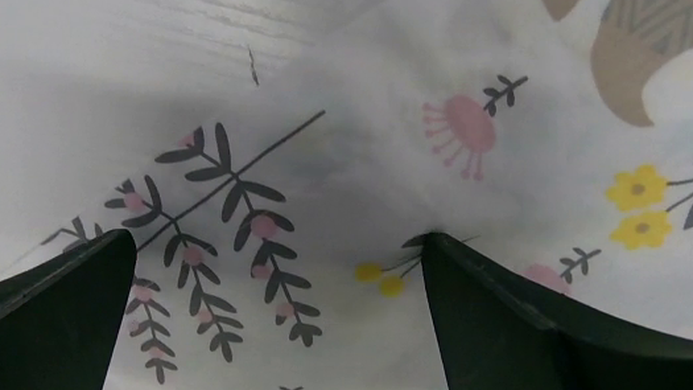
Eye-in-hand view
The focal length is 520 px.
the cloth at (523, 109) left/right of gripper: right
remaining fingertip advance to the cloth at (523, 109): 2 centimeters
